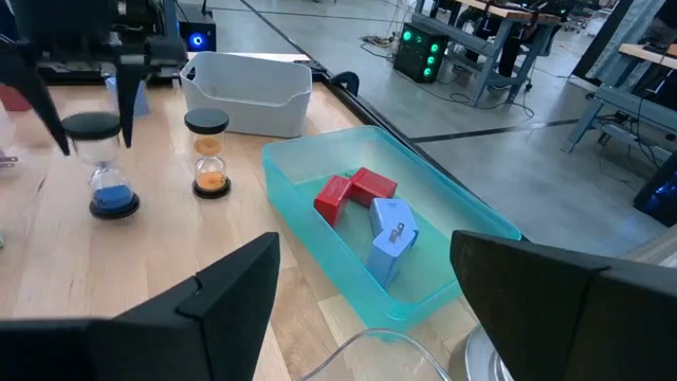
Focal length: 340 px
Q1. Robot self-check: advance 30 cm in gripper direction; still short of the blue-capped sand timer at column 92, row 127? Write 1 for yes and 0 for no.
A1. 0

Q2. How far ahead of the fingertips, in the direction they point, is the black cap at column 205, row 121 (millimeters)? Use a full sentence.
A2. Along where the gripper points, the separation between its tips and the black cap at column 205, row 121 is 273 mm.

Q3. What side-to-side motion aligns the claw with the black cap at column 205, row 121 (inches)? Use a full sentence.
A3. The lateral shift required before the jaws line up with the black cap at column 205, row 121 is 6.0 in to the left.

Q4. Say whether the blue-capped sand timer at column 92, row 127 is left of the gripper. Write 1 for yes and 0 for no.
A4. 1

